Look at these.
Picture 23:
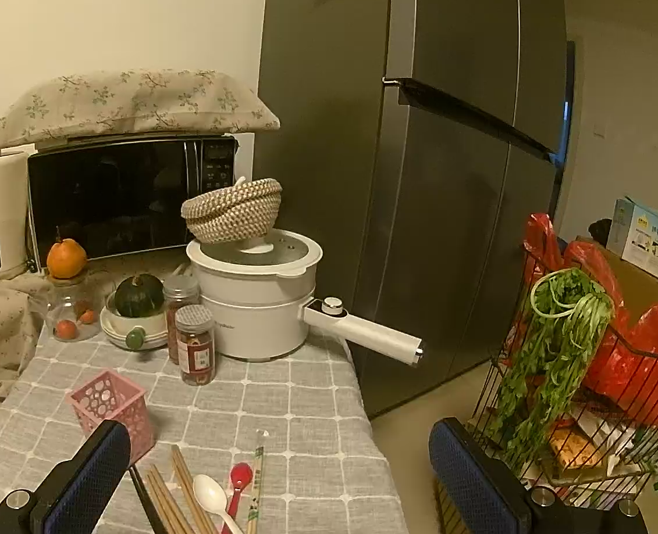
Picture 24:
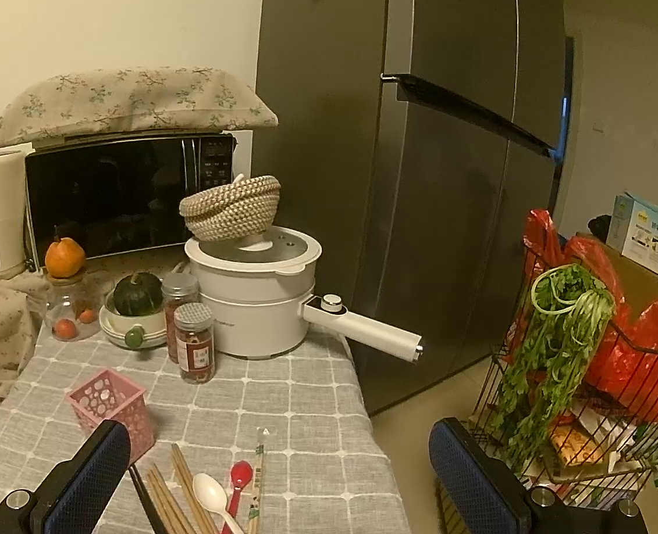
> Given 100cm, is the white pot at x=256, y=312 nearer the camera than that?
yes
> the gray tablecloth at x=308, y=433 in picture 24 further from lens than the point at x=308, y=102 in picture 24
no
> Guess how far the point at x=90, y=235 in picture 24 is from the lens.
60.5cm
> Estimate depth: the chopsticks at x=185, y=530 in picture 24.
27.8cm
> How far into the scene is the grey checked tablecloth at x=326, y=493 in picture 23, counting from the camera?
36.5cm
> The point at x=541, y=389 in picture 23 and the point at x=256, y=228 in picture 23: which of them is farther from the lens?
the point at x=256, y=228 in picture 23
